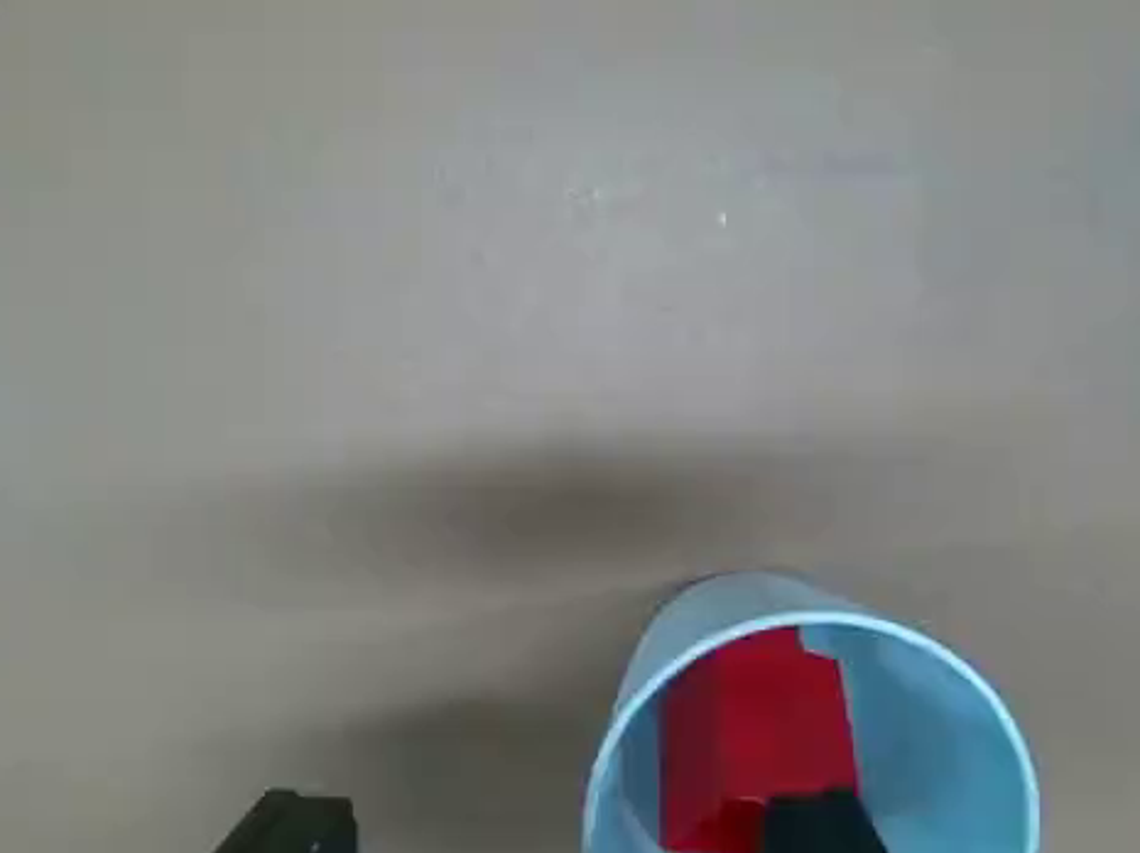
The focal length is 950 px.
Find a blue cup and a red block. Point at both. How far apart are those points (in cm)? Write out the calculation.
Blue cup: pixel (947, 778), depth ≈ 17.9 cm
Red block: pixel (756, 729), depth ≈ 18.9 cm
Difference in the image plane ≈ 3.6 cm
Depth difference = 18.9 − 17.9 = 1.0 cm
Total distance = √(difference in the image plane² + depth difference²) = √(3.6² + 1.0²) = 3.7 cm
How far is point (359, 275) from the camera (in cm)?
22.4
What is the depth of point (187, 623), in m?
0.235
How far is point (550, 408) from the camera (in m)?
0.229
